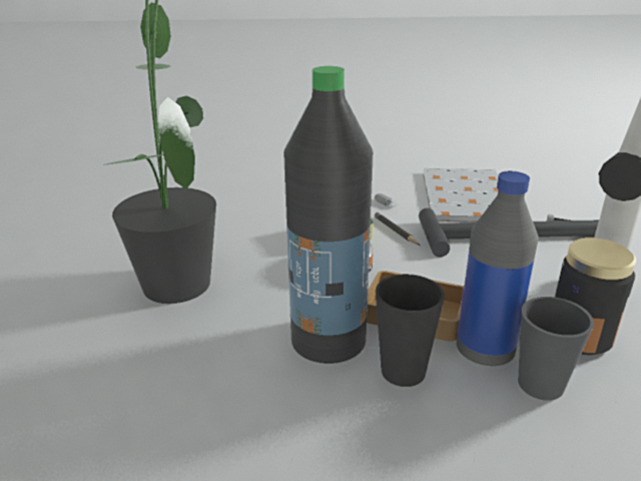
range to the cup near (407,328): 563mm
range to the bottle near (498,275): 582mm
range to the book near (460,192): 1010mm
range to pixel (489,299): 599mm
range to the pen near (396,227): 902mm
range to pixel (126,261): 840mm
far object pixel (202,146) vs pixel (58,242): Pixel (202,146)
